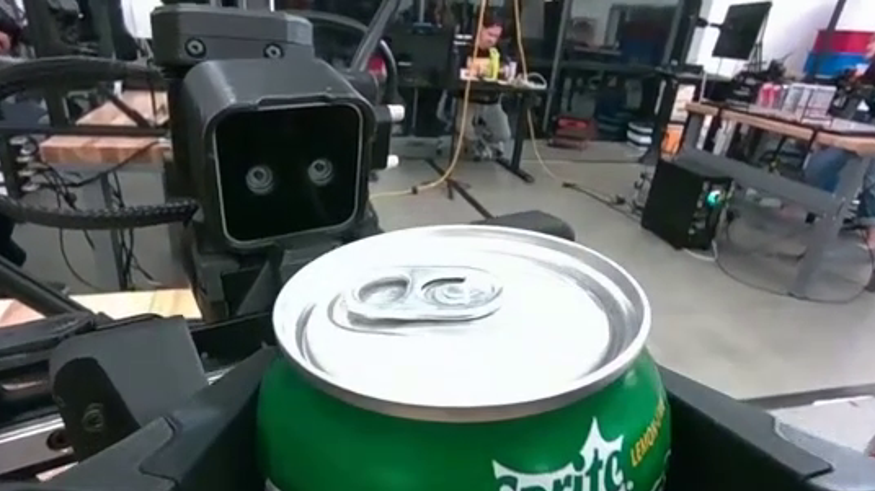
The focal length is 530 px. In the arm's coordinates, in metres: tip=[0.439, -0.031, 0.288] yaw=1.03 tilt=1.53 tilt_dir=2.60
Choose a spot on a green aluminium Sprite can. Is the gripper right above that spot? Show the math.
Green aluminium Sprite can: at (462, 408)
Spot straight below the gripper: (466, 380)
Gap right in the picture ≈ -0.007 m
Gap up in the picture ≈ -0.044 m
Picture right, in the arm's axes = (cos(yaw), sin(yaw)) = (cos(1.03), sin(1.03)) = (0.515, 0.857)
Picture up, in the arm's axes = (-sin(yaw), cos(yaw)) = (-0.857, 0.515)
Move = gap right × picture right + gap up × picture up = -0.007 × (0.515, 0.857) + (-0.044) × (-0.857, 0.515) = (0.034, -0.029) m
Goal = tip + move = (0.439, -0.031) + (0.034, -0.029) = (0.473, -0.060) m
Distance to move = √(0.034² + (-0.029)²) = 0.045 m
Lined up (within 0.02 m)? 0.045 ≥ 0.02, so no
